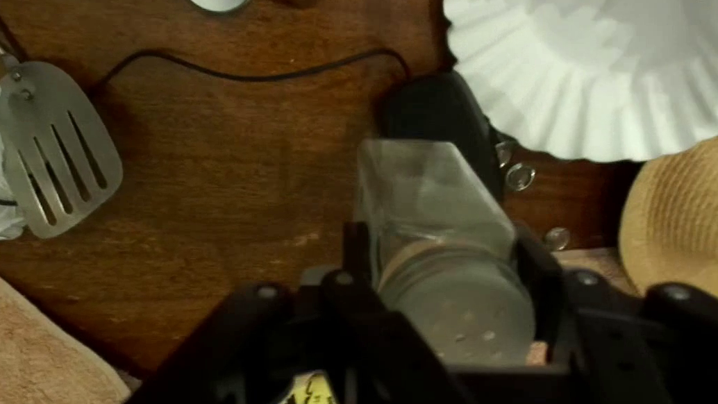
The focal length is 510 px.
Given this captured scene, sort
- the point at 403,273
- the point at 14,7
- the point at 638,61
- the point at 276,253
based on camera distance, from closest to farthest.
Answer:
the point at 403,273 → the point at 14,7 → the point at 638,61 → the point at 276,253

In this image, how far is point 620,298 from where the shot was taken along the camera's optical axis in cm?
12.6

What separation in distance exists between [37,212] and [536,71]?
30.3cm

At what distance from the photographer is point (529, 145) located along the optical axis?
315 mm

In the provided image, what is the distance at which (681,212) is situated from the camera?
0.340 m

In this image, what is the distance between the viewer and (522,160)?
13.69 inches

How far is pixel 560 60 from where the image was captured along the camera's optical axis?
0.314m

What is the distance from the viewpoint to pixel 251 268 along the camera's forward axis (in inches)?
13.75

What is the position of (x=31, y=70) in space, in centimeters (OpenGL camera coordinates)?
(-17.7, 7.1, -26.8)

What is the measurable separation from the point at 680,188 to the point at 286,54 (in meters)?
0.262

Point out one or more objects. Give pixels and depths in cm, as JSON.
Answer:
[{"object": "black mouse", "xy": [439, 106], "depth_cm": 29.2}, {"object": "straw hat", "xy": [710, 211], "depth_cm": 33.2}, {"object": "worktop", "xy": [223, 148], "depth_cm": 31.2}, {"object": "jar", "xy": [428, 190], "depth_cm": 17.1}, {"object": "spatula", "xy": [57, 148], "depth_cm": 27.5}]

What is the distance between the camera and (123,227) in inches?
12.68

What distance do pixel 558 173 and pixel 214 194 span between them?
23.3 centimetres

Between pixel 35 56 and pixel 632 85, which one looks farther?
pixel 632 85

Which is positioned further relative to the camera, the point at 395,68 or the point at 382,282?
the point at 395,68

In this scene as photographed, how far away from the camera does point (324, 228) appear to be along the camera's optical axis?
1.132ft

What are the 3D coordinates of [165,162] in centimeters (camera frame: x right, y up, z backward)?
(-11.9, 2.4, -30.9)

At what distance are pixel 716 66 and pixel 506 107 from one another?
0.102 metres
